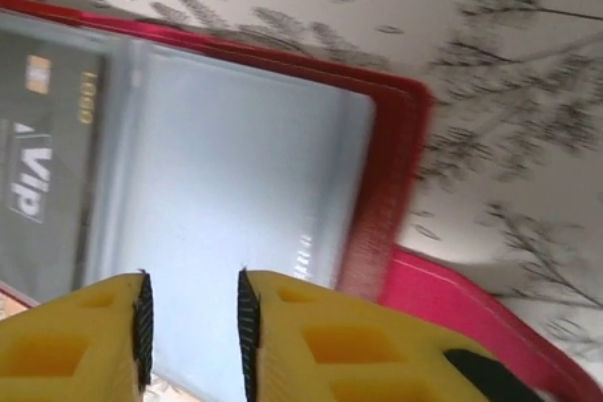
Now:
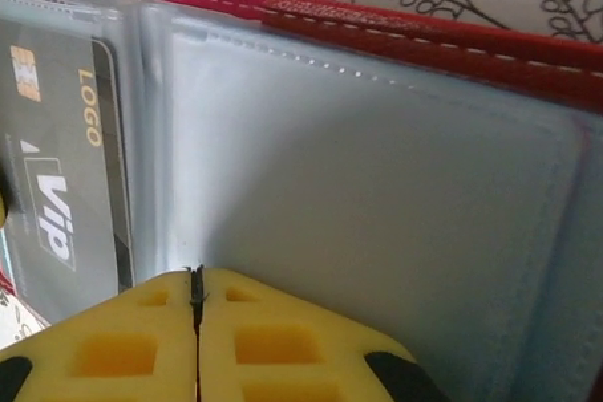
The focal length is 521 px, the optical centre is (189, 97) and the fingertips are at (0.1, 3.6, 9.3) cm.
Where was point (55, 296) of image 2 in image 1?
[13, 253]
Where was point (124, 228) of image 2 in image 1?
[95, 182]
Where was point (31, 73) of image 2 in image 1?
[43, 74]
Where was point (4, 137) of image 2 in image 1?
[0, 121]
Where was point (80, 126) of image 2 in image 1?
[75, 110]
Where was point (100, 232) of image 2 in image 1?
[72, 187]
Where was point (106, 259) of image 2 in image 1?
[76, 208]
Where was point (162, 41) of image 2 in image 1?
[142, 61]
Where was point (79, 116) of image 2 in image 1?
[76, 103]
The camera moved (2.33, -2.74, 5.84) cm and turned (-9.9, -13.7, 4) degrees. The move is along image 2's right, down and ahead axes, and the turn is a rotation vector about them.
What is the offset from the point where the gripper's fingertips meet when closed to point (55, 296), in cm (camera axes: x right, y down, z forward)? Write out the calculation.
Match in image 1: (13, 253)
Lens distortion: small
With the camera's turn undone = (13, 253) rotated by (9.9, 13.7, -4) degrees = (155, 160)
Shift in y = 160 - 296 = -136 px
Pixels from centre = 160 - 97 = 63 px
Depth = (focal length * move down - pixels from centre * move ahead) / shift = (521 * (-2.74) - 63 * 5.84) / (-136) = (-1427.54 - 367.92) / (-136) = -1795.46 / (-136) = 13.2 cm
Right of the camera = (x - centre x) * depth / focal length = (55 - 189) * 13.2 / 521 = -3.4 cm
Down from the camera = (y - centre y) * depth / focal length = (296 - 97) * 13.2 / 521 = 5.0 cm
Offset = (right, down, depth) - fingertips = (-3.4, 5.0, 13.2) - (0.1, 3.6, 9.3) = (-3.5, 1.4, 3.9) cm
Is that point where the fingertips would close? no
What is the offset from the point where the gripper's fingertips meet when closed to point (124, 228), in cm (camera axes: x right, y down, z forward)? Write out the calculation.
Match in image 1: (95, 182)
Lens distortion: small
With the camera's turn undone = (95, 182) rotated by (9.9, 13.7, -4) degrees = (224, 92)
Shift in y = 92 - 228 = -136 px
Pixels from centre = 92 - 97 = -5 px
Depth = (focal length * move down - pixels from centre * move ahead) / shift = (521 * (-2.74) - (-5) * 5.84) / (-136) = (-1427.54 - (-29.2)) / (-136) = -1398.34 / (-136) = 10.3 cm
Right of the camera = (x - centre x) * depth / focal length = (124 - 189) * 10.3 / 521 = -1.3 cm
Down from the camera = (y - centre y) * depth / focal length = (228 - 97) * 10.3 / 521 = 2.6 cm
Offset = (right, down, depth) - fingertips = (-1.3, 2.6, 10.3) - (0.1, 3.6, 9.3) = (-1.4, -1.0, 1.0) cm
Is that point where the fingertips would close? maybe
